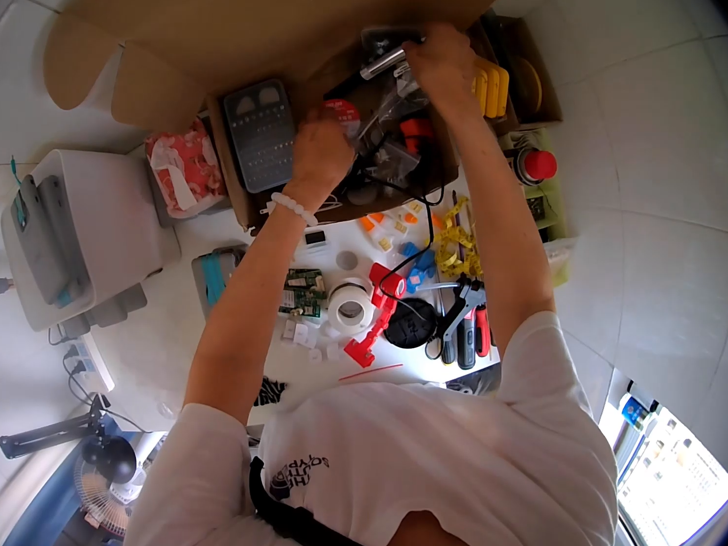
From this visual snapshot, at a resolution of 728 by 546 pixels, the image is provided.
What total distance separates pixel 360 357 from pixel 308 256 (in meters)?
0.18

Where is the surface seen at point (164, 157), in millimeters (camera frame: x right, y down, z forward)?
(-255, -151, 305)

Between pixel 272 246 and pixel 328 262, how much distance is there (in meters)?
0.18

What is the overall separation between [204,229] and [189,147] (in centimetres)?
15.0

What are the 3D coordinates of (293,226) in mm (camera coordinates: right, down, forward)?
(-71, -47, 296)

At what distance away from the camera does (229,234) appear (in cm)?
43.7

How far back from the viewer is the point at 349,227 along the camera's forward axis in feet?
1.48

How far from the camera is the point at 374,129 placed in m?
0.41

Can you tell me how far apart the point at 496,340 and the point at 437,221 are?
0.721 feet

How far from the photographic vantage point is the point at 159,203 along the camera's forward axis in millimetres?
391

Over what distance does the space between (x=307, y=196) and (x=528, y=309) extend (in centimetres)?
25.0

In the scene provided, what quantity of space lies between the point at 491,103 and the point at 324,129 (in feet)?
0.69

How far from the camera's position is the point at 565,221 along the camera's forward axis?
1.363 feet

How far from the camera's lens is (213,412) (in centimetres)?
19.4

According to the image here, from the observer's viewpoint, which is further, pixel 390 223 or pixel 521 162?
pixel 390 223

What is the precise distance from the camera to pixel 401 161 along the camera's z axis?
1.281 ft

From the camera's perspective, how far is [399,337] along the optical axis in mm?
502

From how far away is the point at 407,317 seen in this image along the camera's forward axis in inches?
19.49

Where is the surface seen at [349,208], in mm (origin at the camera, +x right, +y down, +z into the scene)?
(-19, -90, 409)
